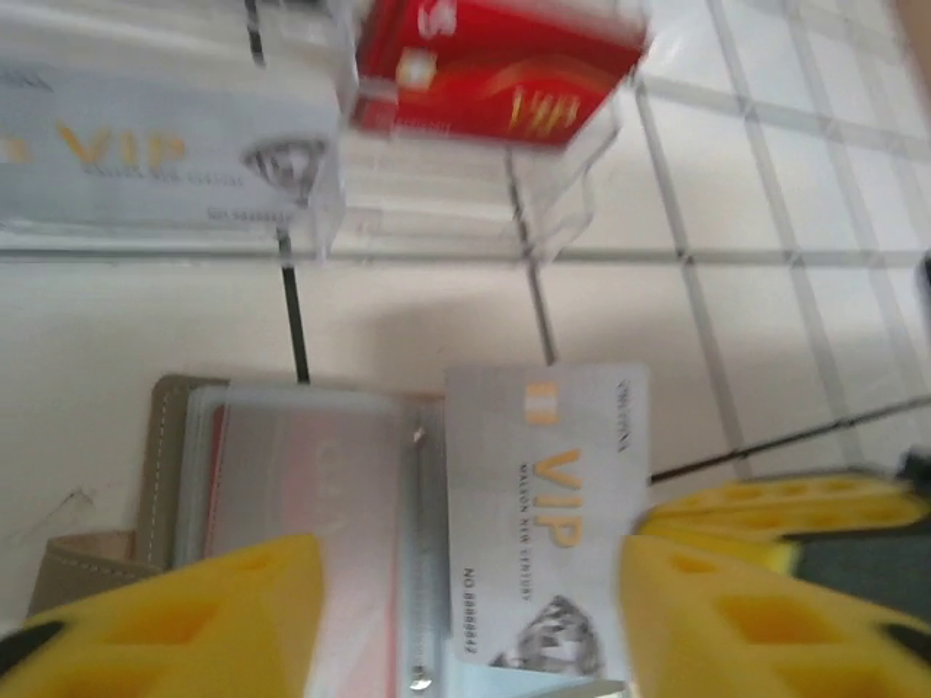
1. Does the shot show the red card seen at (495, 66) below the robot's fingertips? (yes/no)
no
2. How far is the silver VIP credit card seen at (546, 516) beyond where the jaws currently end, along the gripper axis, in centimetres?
~4.9 centimetres
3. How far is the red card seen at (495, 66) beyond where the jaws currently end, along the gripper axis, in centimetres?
~12.3 centimetres
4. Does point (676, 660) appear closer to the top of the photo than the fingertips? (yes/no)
no
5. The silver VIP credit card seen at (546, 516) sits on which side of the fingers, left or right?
right
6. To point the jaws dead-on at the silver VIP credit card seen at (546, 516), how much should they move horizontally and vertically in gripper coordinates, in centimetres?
2.1 centimetres to the right; 3.5 centimetres down
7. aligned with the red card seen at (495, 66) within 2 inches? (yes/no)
no
